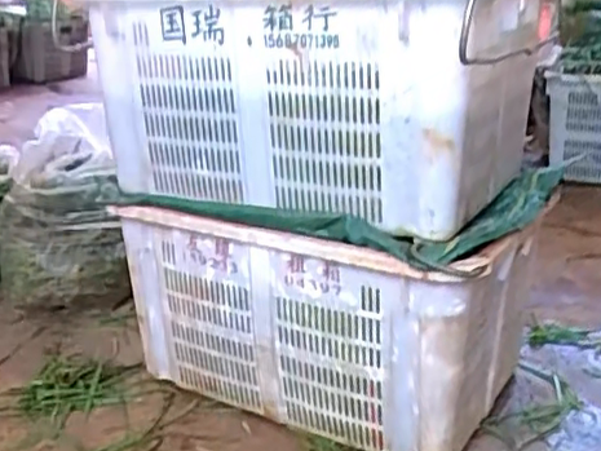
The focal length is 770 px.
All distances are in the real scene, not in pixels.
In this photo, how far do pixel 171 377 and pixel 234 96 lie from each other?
0.579 metres

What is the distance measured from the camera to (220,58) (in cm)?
110.3

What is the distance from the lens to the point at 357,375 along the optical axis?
1.174 metres

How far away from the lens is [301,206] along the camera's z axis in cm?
113.3

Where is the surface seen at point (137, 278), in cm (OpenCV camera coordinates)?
(-28.9, 9.4, 136.9)

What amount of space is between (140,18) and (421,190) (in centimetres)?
46.6

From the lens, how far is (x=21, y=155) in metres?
1.748

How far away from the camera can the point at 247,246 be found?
117.4 cm

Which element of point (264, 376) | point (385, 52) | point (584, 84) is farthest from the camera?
point (584, 84)

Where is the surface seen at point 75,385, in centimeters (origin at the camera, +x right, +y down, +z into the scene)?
(-41.2, 29.4, 142.1)

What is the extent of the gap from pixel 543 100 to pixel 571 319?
3.785 ft

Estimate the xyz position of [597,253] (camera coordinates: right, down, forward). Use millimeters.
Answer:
(816, 78, 2107)

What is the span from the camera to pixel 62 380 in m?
1.423

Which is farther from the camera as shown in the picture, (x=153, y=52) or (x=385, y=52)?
(x=153, y=52)

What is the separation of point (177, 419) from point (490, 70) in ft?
2.582

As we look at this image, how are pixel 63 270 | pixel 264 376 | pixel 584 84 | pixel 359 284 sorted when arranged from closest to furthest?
pixel 359 284
pixel 264 376
pixel 63 270
pixel 584 84

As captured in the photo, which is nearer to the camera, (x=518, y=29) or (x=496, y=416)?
(x=518, y=29)

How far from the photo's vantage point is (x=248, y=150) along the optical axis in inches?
45.31

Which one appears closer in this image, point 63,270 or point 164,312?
point 164,312

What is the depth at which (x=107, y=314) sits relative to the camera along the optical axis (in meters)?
1.699

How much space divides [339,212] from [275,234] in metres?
0.102

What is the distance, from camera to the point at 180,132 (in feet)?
3.889

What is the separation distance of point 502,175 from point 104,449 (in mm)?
781
